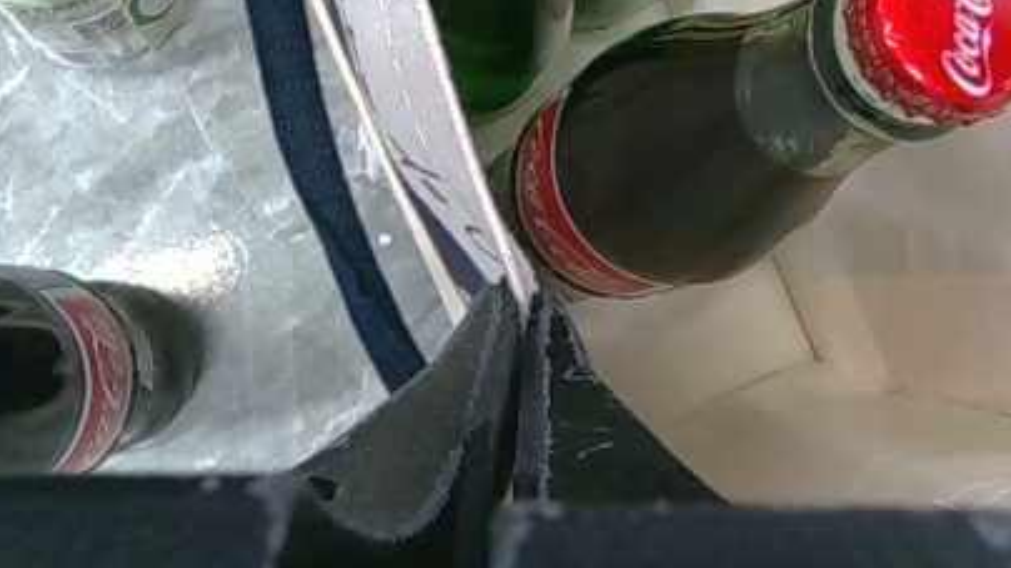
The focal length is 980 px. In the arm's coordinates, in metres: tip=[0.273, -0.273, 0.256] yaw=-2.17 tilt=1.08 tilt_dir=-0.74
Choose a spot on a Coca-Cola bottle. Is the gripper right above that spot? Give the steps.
Coca-Cola bottle: at (709, 133)
Going straight down, the gripper lands at: (403, 349)
Gap right in the picture ≈ 0.034 m
Gap up in the picture ≈ 0.033 m
Picture right, in the arm's axes = (cos(yaw), sin(yaw)) = (cos(-2.17), sin(-2.17)) = (-0.564, -0.826)
Picture up, in the arm's axes = (-sin(yaw), cos(yaw)) = (0.826, -0.564)
Move = gap right × picture right + gap up × picture up = 0.034 × (-0.564, -0.826) + 0.033 × (0.826, -0.564) = (0.008, -0.047) m
Target = tip + move = (0.273, -0.273) + (0.008, -0.047) = (0.281, -0.320) m
Length of the move = √(0.008² + (-0.047)²) = 0.048 m
Lined up (within 0.02 m)? 0.048 ≥ 0.02, so no
